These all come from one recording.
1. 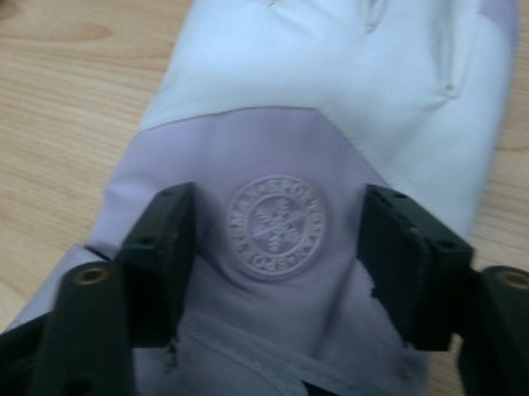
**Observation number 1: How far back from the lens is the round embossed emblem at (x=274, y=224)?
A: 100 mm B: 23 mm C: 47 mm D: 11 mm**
A

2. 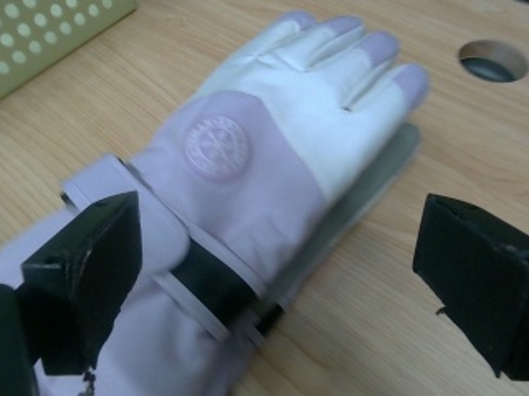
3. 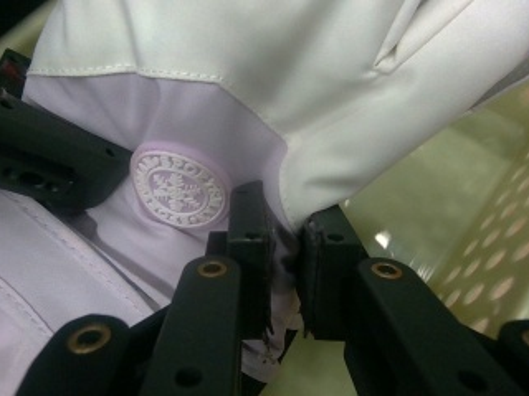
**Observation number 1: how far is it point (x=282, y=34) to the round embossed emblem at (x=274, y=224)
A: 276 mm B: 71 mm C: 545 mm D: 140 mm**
B

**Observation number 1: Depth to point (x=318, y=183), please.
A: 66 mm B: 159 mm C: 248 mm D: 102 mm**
D

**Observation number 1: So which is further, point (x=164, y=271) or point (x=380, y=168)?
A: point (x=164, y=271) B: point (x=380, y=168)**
B

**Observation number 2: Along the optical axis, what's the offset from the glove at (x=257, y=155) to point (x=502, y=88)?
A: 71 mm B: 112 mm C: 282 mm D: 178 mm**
B

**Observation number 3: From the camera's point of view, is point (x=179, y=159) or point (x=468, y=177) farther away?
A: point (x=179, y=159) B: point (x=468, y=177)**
B

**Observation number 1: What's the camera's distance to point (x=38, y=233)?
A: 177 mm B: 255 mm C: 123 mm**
C

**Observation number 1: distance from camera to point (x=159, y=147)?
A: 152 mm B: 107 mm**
B

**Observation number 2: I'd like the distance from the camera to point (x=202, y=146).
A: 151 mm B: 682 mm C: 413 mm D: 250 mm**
A

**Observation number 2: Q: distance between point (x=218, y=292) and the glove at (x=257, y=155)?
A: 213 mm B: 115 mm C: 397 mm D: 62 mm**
D

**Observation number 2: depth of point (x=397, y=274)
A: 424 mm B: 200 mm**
B

